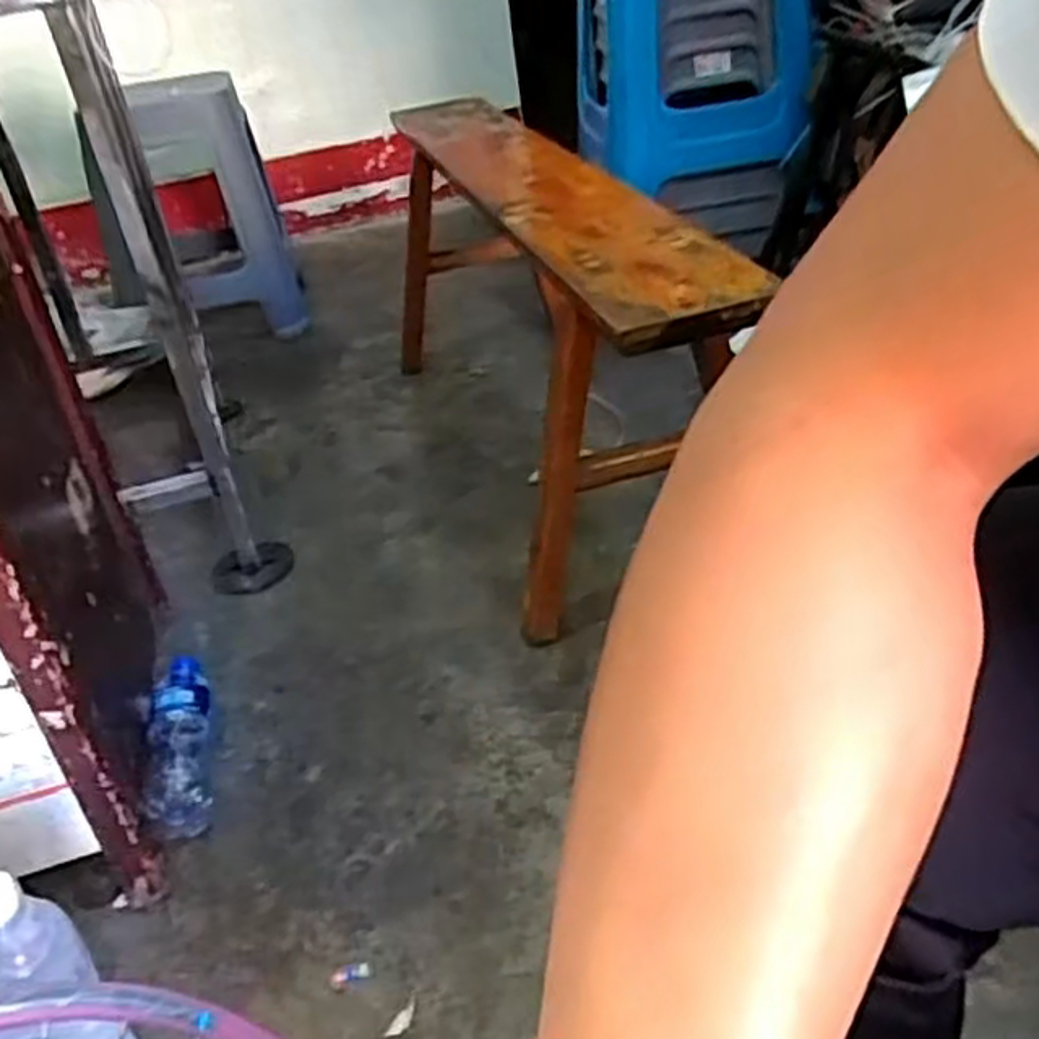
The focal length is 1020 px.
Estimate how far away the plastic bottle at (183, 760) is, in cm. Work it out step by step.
Edge pixels: (177, 657), (179, 840)
True span ~ 18.2 cm
Span in the image = sqrt((179 - 177)**2 + (840 - 657)**2) = 183 px
Depth = focal length * true span / span in the image = 1020 * 18.2 / 183 = 101.4 cm
